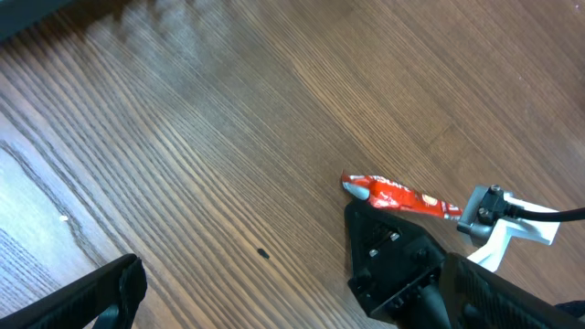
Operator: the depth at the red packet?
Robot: 0.28 m
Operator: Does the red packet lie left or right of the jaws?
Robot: right
